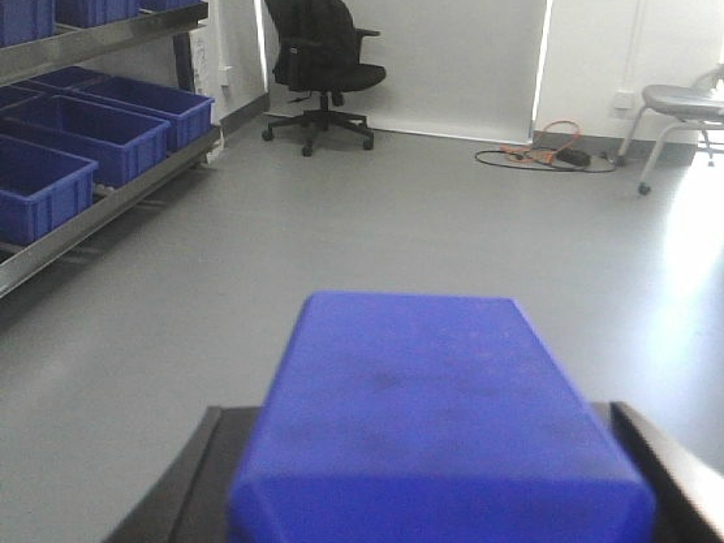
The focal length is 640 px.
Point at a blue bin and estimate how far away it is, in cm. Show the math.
Position in the image: (426, 464)
Edge pixels: (245, 449), (620, 449)
Size in pixels = 620 − 245 = 375 px
Actual size ≈ 4.3 cm
Distance from the camera = focal length × actual size ÷ size in pixels = 640 × 4.3 ÷ 375 = 7.3 cm
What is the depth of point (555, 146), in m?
3.77
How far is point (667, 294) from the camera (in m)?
2.28
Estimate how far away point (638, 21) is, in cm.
342.0
